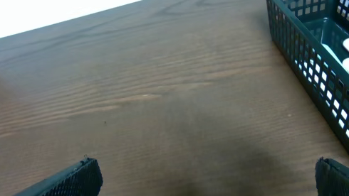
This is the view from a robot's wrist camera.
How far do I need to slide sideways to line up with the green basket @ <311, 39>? Right: 99 millimeters
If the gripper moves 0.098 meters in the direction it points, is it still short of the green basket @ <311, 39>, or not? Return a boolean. True
